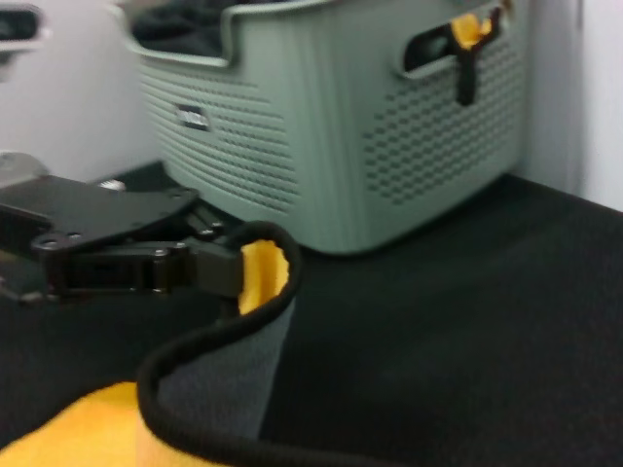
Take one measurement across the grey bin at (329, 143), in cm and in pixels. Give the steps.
Physical span ≈ 35.2 cm
Edge pixels: (155, 126), (523, 126)
Span in pixels = 523 - 155 = 368 px
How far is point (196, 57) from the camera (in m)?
0.446
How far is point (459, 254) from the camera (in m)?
0.427
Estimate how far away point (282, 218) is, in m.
0.461
